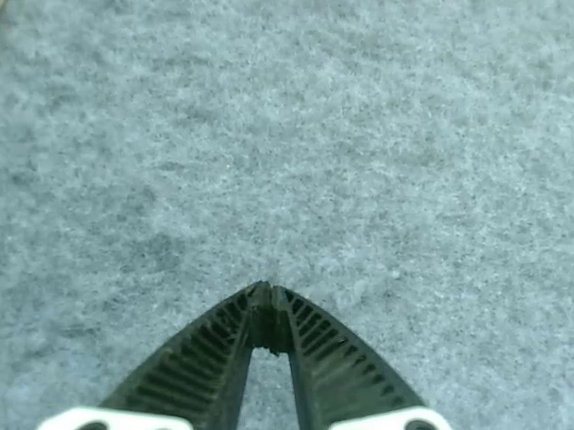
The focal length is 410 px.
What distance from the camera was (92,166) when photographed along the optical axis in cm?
13.7

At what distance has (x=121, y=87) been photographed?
0.143 m

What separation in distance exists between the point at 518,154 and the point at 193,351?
0.148 m

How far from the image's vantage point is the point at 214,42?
0.152 m

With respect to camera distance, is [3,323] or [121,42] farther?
[121,42]

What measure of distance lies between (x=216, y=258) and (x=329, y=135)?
6.1cm

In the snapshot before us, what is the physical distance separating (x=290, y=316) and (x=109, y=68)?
0.106 m

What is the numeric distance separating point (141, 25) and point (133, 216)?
6.9cm

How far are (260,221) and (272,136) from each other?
3.2 centimetres

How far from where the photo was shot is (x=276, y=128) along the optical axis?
0.150 m

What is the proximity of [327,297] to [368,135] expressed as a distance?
6.3 cm

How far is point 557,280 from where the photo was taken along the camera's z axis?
158 mm

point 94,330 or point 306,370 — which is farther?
point 94,330

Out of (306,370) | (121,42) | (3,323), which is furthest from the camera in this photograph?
(121,42)

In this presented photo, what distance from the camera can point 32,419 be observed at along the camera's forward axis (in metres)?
0.121

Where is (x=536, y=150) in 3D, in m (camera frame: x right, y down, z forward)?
(0.103, -0.027, 0.168)

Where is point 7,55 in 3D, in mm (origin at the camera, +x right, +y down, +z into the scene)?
(-93, -53, 139)

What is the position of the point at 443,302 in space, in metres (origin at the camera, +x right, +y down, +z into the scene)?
(0.057, 0.032, 0.149)

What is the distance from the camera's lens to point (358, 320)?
0.143 m

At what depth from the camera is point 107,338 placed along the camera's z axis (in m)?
0.128

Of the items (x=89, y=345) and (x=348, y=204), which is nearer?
(x=89, y=345)

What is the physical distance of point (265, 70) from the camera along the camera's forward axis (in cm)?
15.4

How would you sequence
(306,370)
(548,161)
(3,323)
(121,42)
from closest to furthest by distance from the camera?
(306,370) < (3,323) < (121,42) < (548,161)
